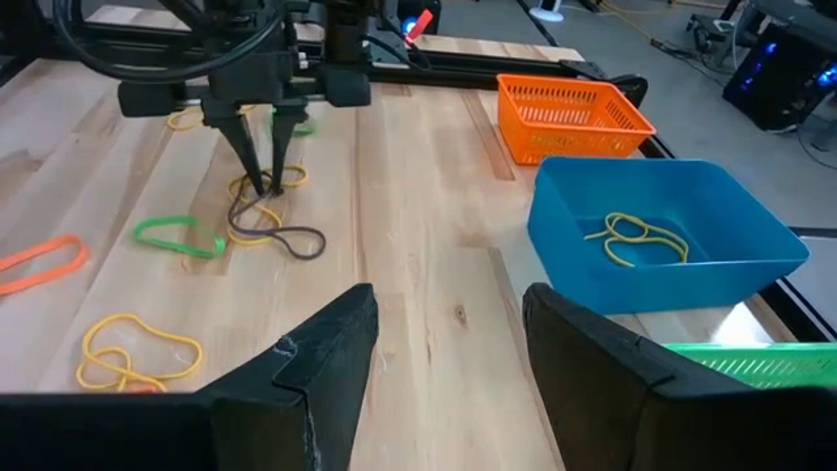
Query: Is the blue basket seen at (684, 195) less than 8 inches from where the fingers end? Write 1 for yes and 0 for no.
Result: 0
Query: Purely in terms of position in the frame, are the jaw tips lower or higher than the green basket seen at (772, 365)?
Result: higher
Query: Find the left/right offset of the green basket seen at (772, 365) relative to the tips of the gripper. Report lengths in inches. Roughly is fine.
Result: right 8 inches
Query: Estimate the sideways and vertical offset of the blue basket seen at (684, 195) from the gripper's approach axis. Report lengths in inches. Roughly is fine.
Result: right 10 inches, down 2 inches
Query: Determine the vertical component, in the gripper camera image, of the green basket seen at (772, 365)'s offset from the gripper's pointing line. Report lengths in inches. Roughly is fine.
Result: down 5 inches
